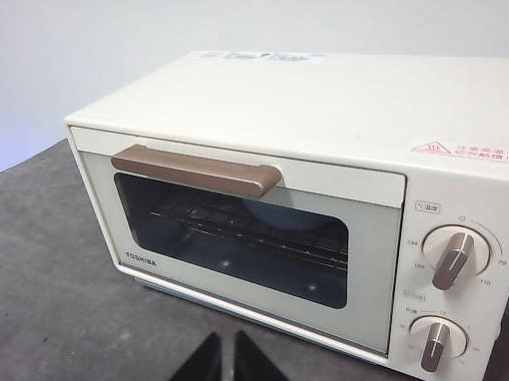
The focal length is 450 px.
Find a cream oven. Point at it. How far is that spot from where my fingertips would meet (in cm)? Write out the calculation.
Where the fingertips would meet: pixel (229, 346), depth ≈ 12.3 cm
Cream oven: pixel (335, 199), depth ≈ 29.5 cm
Forward = object depth − fingertip depth = 29.5 − 12.3 = 17.2 cm
Right of the fingertips ≈ 7.1 cm
Down from the fingertips ≈ -5.5 cm
Distance = √(forward² + right² + down²) = √(17.2² + 7.1² + (-5.5)²) = 19.4 cm
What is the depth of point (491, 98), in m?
0.315
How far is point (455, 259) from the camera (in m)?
0.254
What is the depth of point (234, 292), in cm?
42.0
